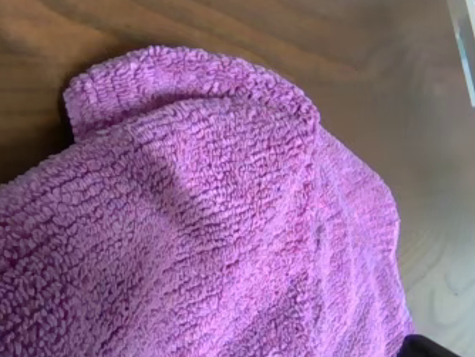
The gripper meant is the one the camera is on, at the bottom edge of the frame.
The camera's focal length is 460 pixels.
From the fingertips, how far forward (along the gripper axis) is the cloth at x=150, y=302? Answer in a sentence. Measured along the approach axis, the fingertips are short of the cloth at x=150, y=302 by 0.031 m.
